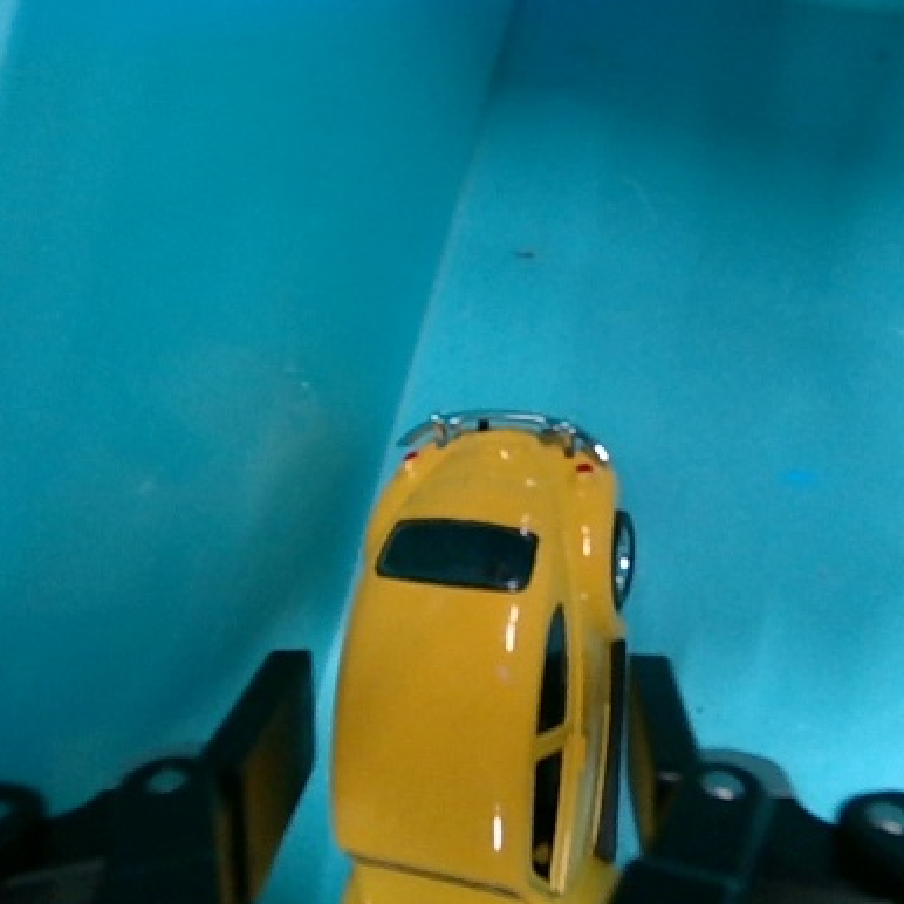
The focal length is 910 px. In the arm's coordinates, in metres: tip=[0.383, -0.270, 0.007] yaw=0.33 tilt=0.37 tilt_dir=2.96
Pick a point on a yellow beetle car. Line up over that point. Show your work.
Yellow beetle car: at (483, 670)
Going straight down, the gripper lands at: (473, 701)
Gap right in the picture ≈ 0.012 m
Gap up in the picture ≈ 0.013 m
Picture right, in the arm's axes = (cos(yaw), sin(yaw)) = (cos(0.33), sin(0.33)) = (0.946, 0.324)
Picture up, in the arm's axes = (-sin(yaw), cos(yaw)) = (-0.324, 0.946)
Move = gap right × picture right + gap up × picture up = 0.012 × (0.946, 0.324) + 0.013 × (-0.324, 0.946) = (0.007, 0.016) m
Target = tip + move = (0.383, -0.270) + (0.007, 0.016) = (0.390, -0.254) m
Length of the move = √(0.007² + 0.016²) = 0.017 m
Lined up before the move (within 0.02 m)? 0.017 < 0.02, so yes
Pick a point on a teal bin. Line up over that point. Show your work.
Teal bin: at (289, 204)
Going straight down, the gripper lands at: (473, 701)
Gap right in the picture ≈ -0.017 m
Gap up in the picture ≈ 0.085 m
Picture right, in the arm's axes = (cos(yaw), sin(yaw)) = (cos(0.33), sin(0.33)) = (0.946, 0.324)
Picture up, in the arm's axes = (-sin(yaw), cos(yaw)) = (-0.324, 0.946)
Move = gap right × picture right + gap up × picture up = -0.017 × (0.946, 0.324) + 0.085 × (-0.324, 0.946) = (-0.044, 0.075) m
Target = tip + move = (0.383, -0.270) + (-0.044, 0.075) = (0.339, -0.195) m
Length of the move = √((-0.044)² + 0.075²) = 0.087 m
Lined up before the move (within 0.02 m)? 0.087 ≥ 0.02, so no
